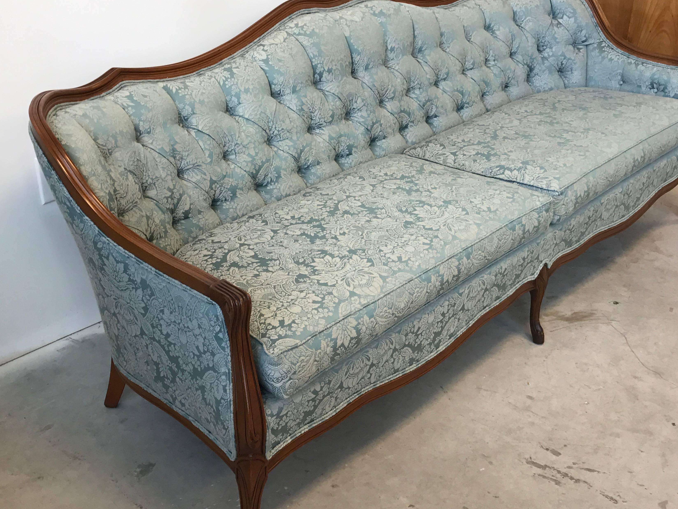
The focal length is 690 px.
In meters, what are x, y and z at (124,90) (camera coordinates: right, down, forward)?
(-0.51, -0.39, 1.67)

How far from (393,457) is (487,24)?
1.64 meters

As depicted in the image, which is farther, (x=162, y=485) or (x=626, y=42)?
(x=626, y=42)

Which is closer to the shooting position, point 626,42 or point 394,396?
point 394,396

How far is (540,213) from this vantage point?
1815 mm

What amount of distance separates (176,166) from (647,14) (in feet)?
7.79

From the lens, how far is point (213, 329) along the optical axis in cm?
125

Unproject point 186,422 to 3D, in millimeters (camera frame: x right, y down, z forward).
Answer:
(-326, 360, 1488)

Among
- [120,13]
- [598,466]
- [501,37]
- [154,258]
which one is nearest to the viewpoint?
[154,258]

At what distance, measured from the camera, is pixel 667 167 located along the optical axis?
2.33 metres

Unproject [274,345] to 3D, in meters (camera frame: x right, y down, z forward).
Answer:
(-0.12, 0.17, 1.28)

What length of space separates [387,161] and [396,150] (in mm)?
150

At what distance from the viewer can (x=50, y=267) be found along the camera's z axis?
1.99 metres

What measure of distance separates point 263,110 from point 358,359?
763 millimetres

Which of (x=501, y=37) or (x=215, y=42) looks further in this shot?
(x=501, y=37)

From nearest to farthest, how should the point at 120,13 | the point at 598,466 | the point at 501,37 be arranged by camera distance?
1. the point at 598,466
2. the point at 120,13
3. the point at 501,37

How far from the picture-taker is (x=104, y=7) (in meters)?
1.83

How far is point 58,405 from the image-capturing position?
5.99 feet

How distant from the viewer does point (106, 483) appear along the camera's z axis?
61.9 inches

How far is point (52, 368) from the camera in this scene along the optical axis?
1970 mm

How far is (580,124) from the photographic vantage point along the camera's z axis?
2203mm

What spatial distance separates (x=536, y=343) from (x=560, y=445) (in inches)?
16.5

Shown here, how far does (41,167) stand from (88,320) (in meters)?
0.70
